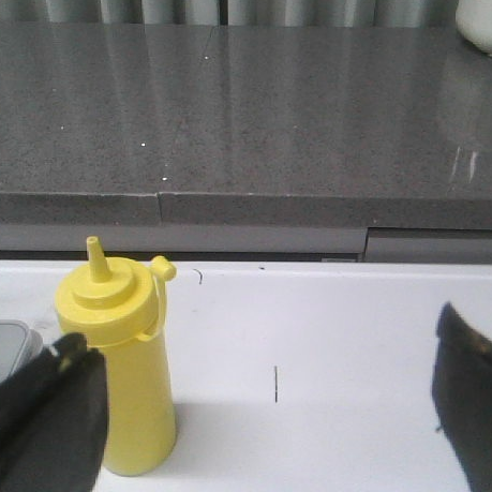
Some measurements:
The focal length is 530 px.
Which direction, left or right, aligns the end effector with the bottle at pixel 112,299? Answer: Left
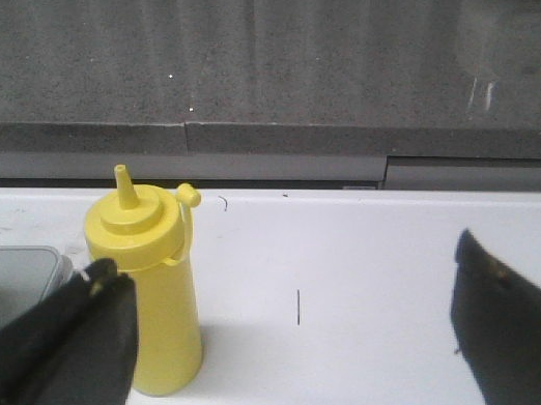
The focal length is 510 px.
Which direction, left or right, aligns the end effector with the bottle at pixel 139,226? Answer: Left
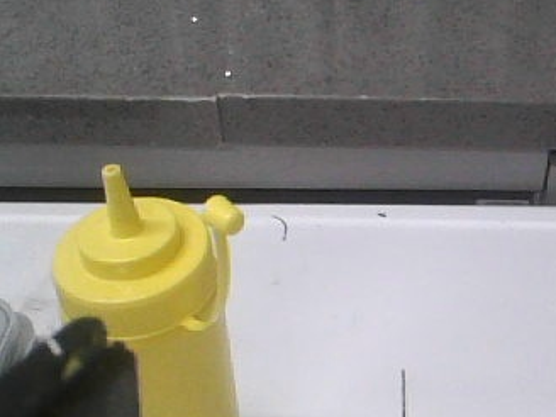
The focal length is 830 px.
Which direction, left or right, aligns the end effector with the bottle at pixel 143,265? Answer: Left
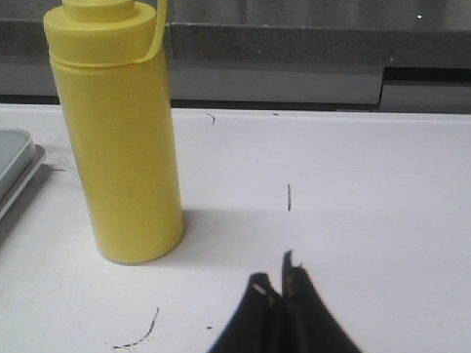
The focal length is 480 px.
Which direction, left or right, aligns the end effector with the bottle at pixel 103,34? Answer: Left
